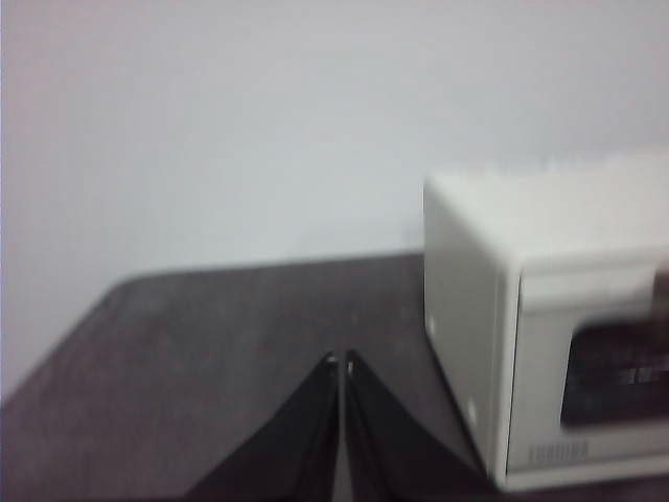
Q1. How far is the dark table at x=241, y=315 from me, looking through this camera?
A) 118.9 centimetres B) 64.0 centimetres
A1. B) 64.0 centimetres

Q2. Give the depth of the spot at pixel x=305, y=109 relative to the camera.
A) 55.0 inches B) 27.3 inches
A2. B) 27.3 inches

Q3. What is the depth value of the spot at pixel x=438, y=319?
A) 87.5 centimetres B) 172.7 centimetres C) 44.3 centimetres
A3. C) 44.3 centimetres

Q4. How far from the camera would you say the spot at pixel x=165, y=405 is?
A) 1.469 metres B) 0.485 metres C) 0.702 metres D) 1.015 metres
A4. B) 0.485 metres

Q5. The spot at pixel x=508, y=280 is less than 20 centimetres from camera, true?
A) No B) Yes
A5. A) No

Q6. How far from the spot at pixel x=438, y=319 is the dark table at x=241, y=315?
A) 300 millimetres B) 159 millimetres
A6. A) 300 millimetres

